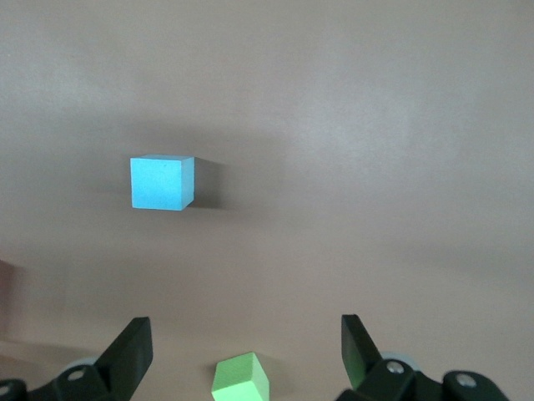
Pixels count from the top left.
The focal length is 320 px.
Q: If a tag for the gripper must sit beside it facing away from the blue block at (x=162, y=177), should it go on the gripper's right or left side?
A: right
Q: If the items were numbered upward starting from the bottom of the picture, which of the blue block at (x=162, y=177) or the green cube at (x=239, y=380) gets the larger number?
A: the blue block
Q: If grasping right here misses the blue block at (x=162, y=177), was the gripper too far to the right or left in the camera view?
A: right
